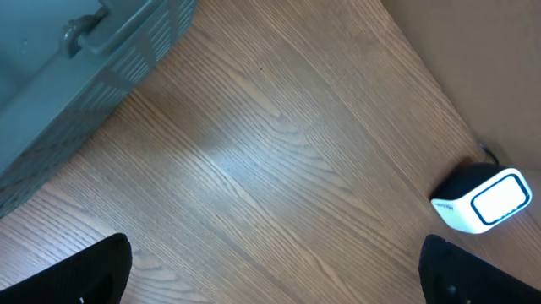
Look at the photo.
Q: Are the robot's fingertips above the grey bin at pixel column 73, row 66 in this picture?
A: no
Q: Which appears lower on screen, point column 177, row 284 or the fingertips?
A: point column 177, row 284
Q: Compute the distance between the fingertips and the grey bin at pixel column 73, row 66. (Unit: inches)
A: 6 in
